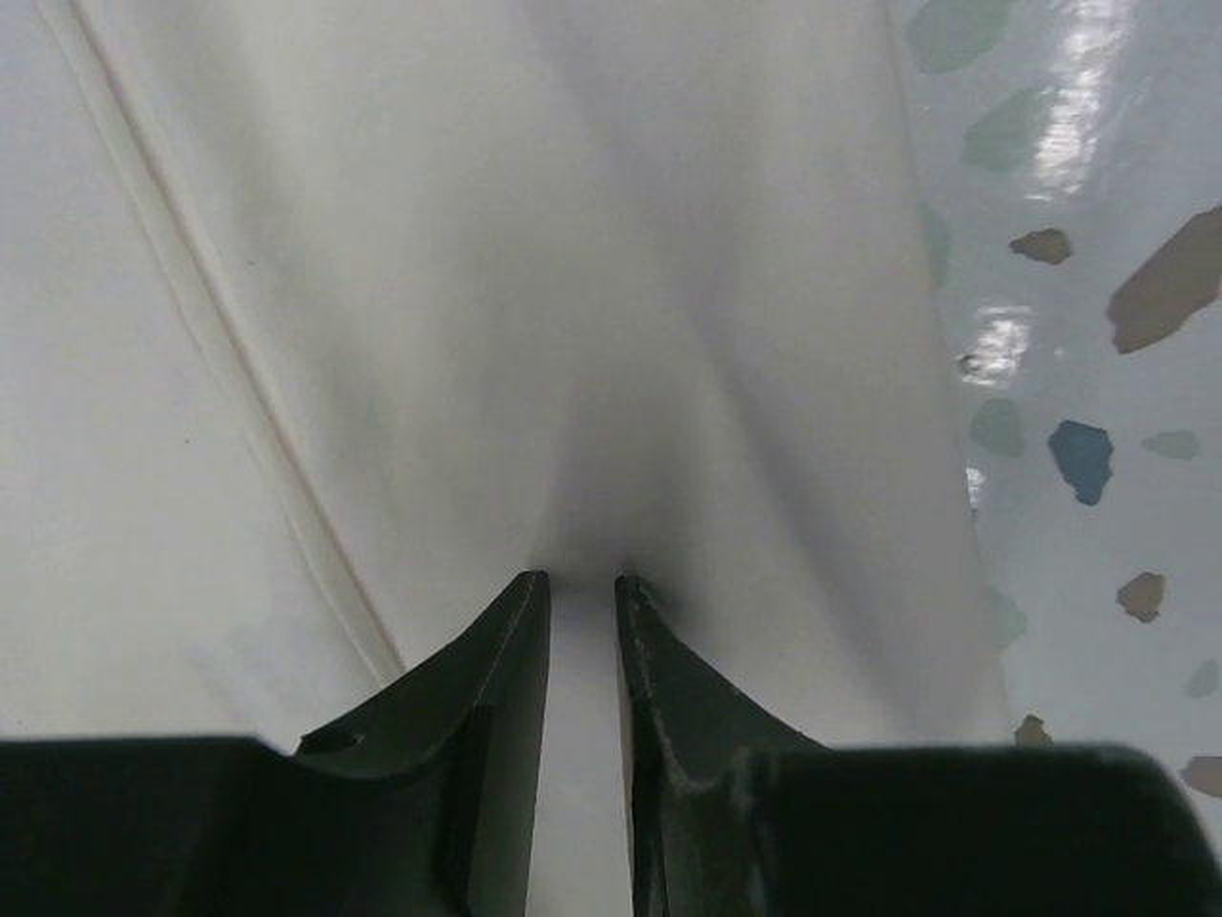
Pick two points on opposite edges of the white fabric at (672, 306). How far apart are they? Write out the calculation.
Physical size ~ 13.6 cm
Edge pixels: (267, 487), (911, 200)
Size in the image = sqrt((911 - 267)**2 + (487 - 200)**2) = 705 px
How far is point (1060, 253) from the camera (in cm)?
11.3
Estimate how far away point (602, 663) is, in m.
0.159
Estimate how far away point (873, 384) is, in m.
0.126
